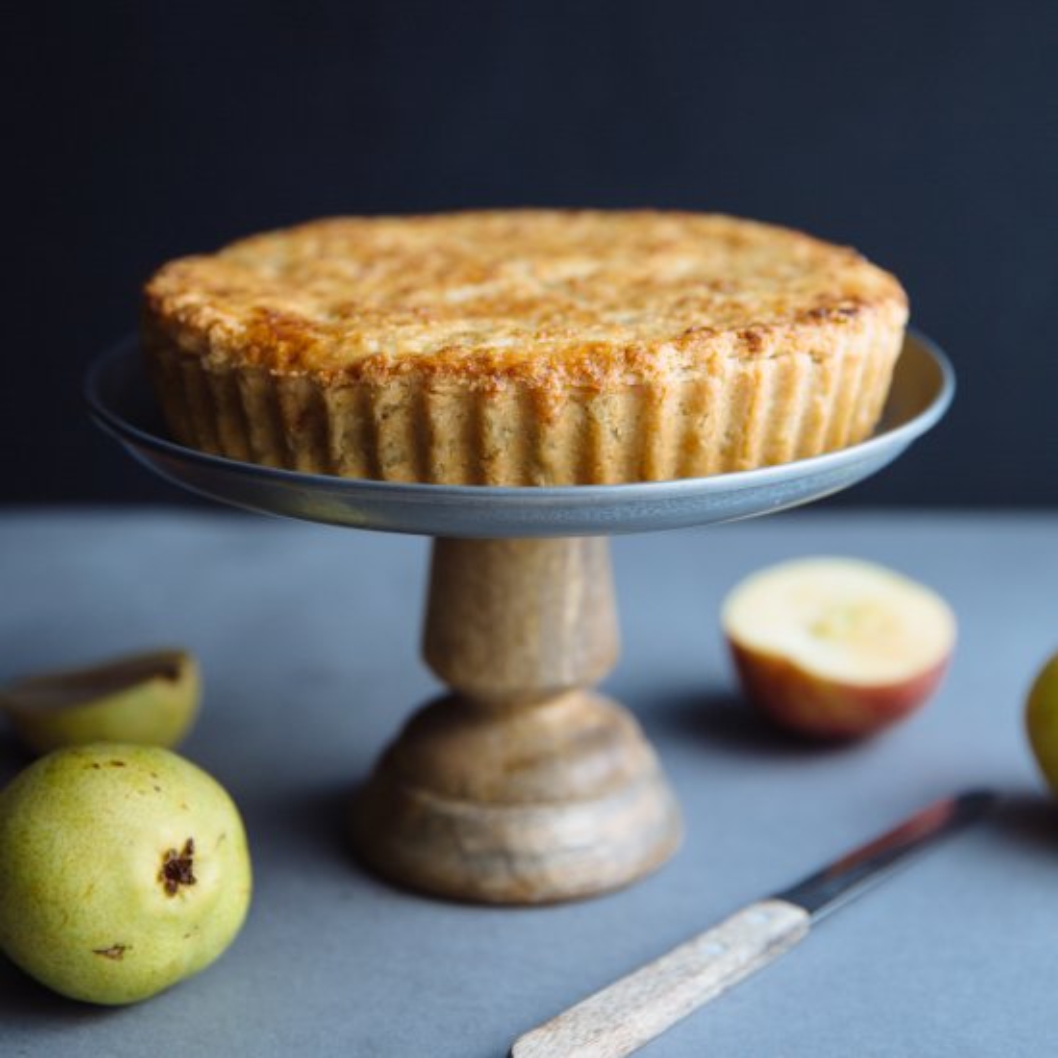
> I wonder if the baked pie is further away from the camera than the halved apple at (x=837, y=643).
No.
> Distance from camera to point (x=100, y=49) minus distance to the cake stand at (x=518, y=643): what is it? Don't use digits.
Twenty-seven centimetres.
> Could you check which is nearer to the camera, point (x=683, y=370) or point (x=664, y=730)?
Point (x=683, y=370).
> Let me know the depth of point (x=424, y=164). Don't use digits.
One hundred thirteen centimetres.
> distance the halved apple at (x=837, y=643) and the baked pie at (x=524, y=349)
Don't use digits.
Twenty-two centimetres.
